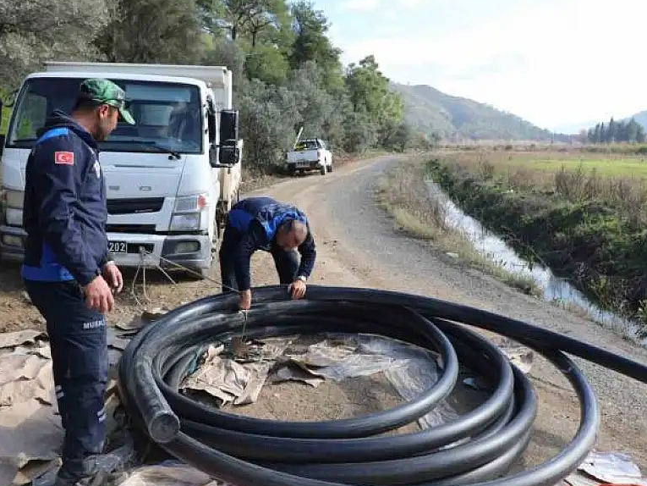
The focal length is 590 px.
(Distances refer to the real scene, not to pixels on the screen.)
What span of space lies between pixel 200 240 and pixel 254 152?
63.1ft

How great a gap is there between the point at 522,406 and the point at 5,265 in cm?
577

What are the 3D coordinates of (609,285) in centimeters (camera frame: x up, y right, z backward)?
(-69, 460, -966)

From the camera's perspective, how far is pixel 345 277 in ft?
25.5

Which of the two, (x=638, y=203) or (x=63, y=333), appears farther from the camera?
(x=638, y=203)

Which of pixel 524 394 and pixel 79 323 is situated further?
pixel 524 394

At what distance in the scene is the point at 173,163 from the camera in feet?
18.9

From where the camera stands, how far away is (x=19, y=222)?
18.2ft

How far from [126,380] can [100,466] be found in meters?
0.55

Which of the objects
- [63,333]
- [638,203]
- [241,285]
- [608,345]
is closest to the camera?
[63,333]

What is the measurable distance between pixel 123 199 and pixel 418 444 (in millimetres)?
3811

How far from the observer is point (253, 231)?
4.37 m

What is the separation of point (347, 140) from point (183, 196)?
43.3 m

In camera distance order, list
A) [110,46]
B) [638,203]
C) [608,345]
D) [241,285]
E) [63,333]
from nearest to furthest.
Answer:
[63,333], [241,285], [608,345], [638,203], [110,46]

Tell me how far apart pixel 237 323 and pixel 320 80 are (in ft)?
140

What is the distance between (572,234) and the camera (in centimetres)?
1256

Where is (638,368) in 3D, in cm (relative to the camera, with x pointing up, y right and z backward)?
(-80, 200, -384)

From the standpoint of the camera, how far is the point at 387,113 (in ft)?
247

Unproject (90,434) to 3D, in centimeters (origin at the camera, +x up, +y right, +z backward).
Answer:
(-90, -110, -276)

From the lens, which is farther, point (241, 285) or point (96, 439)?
point (241, 285)

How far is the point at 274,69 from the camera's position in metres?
43.0

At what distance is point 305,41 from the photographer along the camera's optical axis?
56.0 meters

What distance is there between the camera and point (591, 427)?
3247mm
